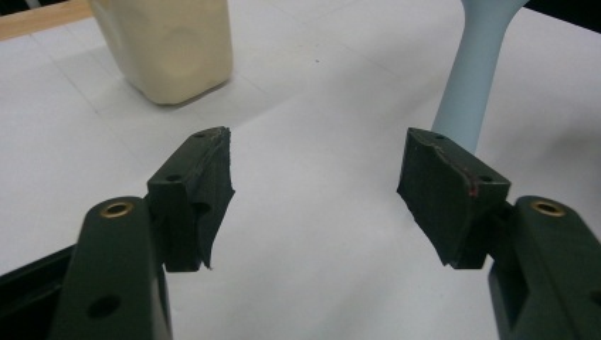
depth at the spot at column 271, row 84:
28.8 centimeters
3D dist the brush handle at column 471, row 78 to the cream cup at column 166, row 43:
19.3 centimeters
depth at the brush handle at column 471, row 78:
15.7 centimeters
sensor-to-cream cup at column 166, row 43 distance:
21.2 centimeters
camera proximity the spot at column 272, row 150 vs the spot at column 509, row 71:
The spot at column 272, row 150
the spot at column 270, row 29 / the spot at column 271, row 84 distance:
10.1 centimeters
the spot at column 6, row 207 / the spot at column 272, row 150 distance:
17.6 centimeters
